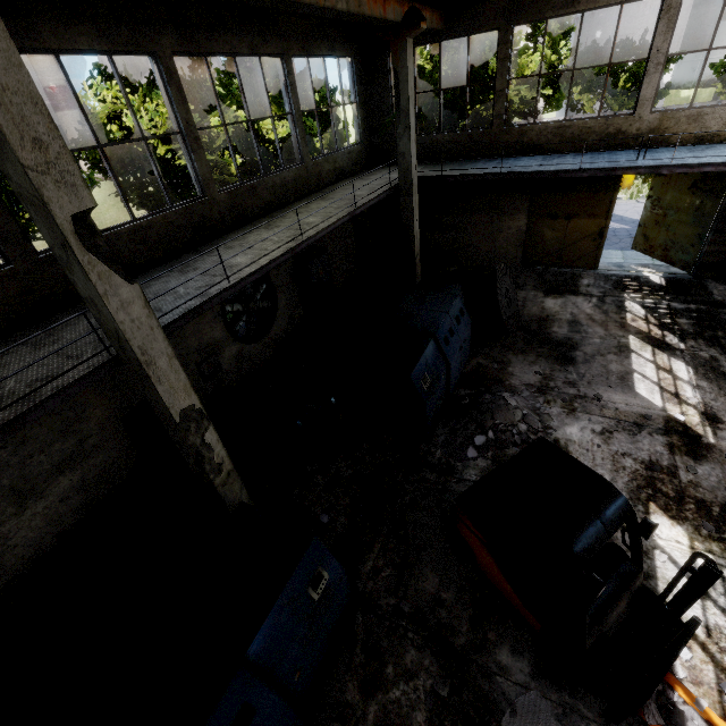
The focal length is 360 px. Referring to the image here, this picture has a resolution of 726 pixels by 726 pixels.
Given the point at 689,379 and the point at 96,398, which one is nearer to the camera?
the point at 96,398

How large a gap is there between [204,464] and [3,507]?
11.4 feet

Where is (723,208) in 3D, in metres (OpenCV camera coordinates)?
(11.12, -4.78, 11.20)

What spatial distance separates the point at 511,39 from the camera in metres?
11.2

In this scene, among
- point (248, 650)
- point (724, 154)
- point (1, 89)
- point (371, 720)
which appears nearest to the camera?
point (1, 89)

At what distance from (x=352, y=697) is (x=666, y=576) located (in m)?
4.96

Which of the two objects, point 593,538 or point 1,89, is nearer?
point 1,89

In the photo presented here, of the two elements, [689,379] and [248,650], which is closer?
[248,650]

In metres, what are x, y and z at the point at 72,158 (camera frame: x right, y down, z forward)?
(-2.94, -2.07, 3.67)

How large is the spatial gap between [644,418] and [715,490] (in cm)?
184

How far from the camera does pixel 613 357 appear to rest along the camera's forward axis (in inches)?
382

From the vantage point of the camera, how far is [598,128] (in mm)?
11414

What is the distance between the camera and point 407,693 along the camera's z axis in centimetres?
482

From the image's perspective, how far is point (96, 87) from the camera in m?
12.9

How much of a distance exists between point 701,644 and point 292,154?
26721 millimetres

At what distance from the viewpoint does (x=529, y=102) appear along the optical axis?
29.5m

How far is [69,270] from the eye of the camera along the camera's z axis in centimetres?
410

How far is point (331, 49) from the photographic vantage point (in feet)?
37.9

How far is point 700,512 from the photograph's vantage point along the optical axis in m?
6.22

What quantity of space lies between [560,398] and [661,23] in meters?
10.4

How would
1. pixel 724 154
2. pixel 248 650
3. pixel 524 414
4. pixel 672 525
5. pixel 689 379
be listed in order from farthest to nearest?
1. pixel 724 154
2. pixel 689 379
3. pixel 524 414
4. pixel 672 525
5. pixel 248 650

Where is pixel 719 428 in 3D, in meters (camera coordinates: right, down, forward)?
(7.40, 1.35, 7.53)

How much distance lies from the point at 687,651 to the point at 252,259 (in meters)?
9.19
